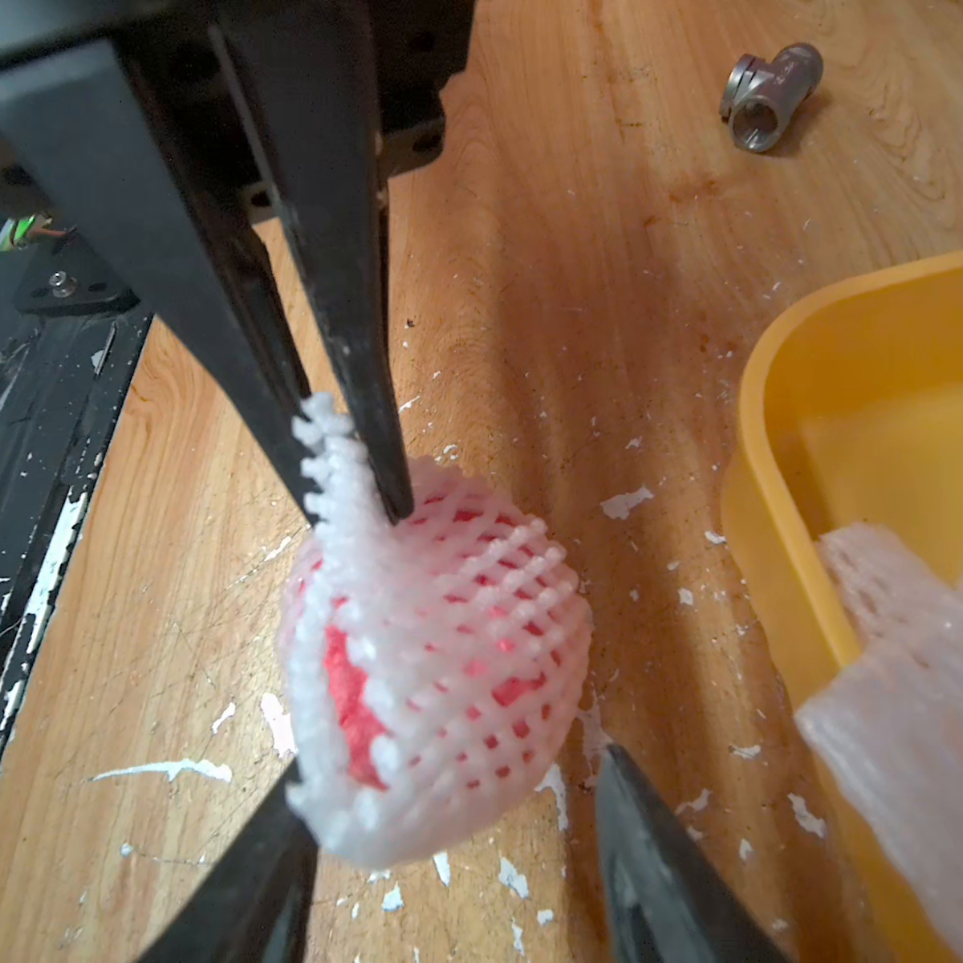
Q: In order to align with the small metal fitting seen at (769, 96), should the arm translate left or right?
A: Right
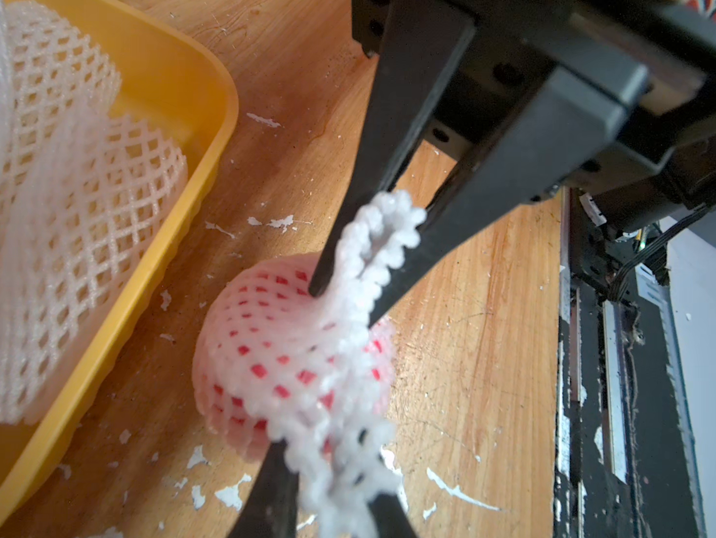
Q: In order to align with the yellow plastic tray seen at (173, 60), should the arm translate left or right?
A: Left
